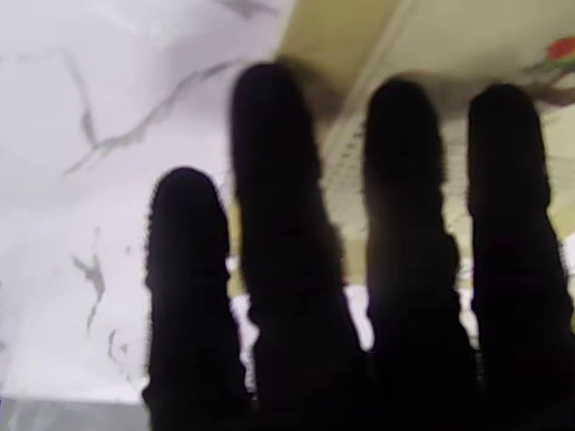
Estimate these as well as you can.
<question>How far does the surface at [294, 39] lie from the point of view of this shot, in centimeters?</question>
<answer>Approx. 10.3 cm.</answer>
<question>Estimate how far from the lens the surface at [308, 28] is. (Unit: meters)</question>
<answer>Approx. 0.101 m.</answer>
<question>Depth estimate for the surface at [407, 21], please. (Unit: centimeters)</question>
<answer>Approx. 9.9 cm.</answer>
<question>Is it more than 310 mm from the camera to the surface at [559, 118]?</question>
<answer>No.</answer>
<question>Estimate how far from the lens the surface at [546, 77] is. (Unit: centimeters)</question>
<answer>Approx. 11.4 cm.</answer>
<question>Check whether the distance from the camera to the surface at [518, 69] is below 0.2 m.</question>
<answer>Yes.</answer>
